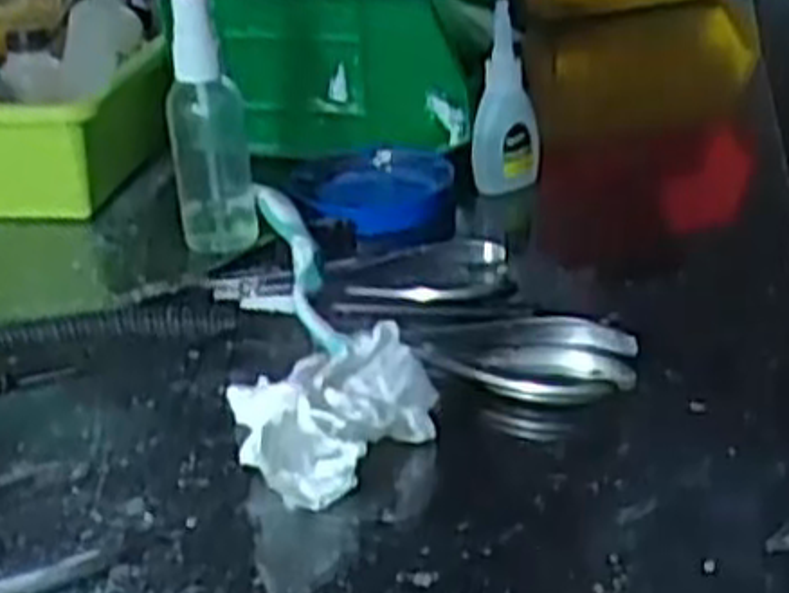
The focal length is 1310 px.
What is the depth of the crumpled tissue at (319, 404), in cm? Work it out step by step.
Endpoints: (239, 463), (431, 382)
True size ≈ 6.9 cm
Size in pixels = √((431 − 239)² + (463 − 382)²) = 208 px
Distance = focal length × true size ÷ size in pixels = 1310 × 6.9 ÷ 208 = 43.5 cm
